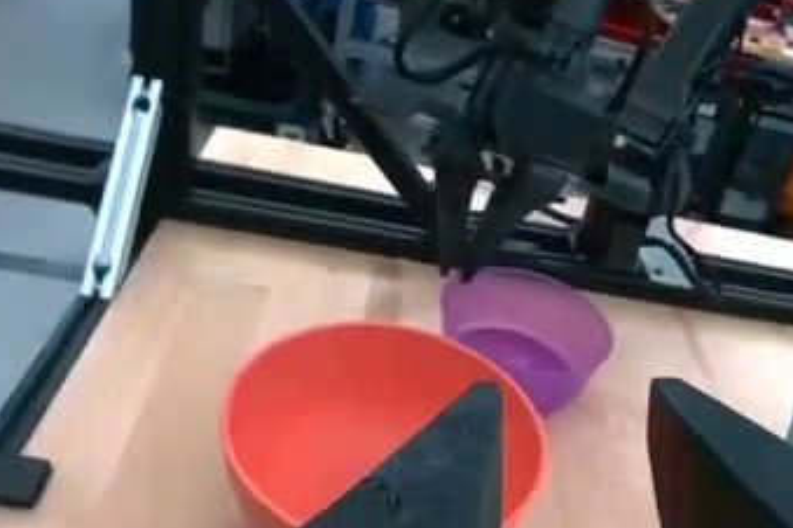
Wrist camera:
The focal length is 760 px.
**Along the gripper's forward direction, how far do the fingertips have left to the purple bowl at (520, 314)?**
Approx. 404 mm.

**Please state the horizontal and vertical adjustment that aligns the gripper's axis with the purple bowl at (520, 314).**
5 mm right and 158 mm down.

